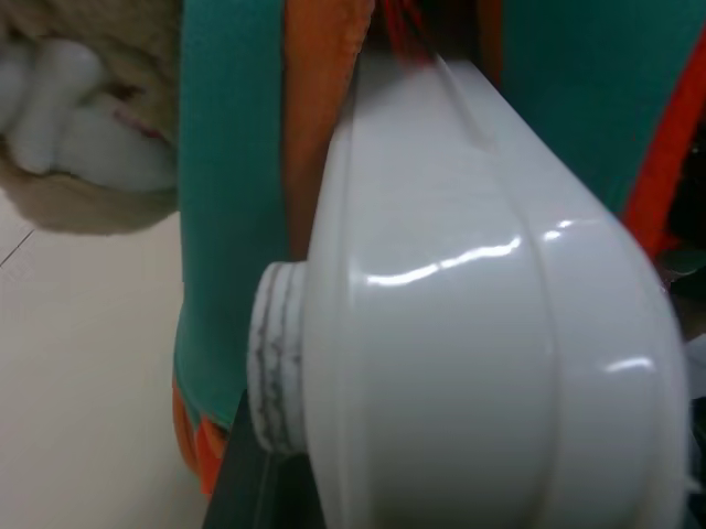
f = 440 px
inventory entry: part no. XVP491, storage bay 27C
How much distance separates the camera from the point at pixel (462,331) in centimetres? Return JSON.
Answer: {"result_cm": 5.2}
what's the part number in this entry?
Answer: XVP491
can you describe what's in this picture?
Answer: a shiny white object with a ridged round part on its side fills most of the view. behind it there's teal and orange material, with something tan and fuzzy holding white shapes at the upper left. a pale surface shows at the lower left.
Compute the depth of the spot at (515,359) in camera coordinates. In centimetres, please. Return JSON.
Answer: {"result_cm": 5.1}
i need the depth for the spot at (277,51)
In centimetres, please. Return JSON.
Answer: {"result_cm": 7.0}
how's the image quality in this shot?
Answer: a bit soft and grainy, with bright glare spots
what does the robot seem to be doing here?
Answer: hard to tell, no clear task is visible
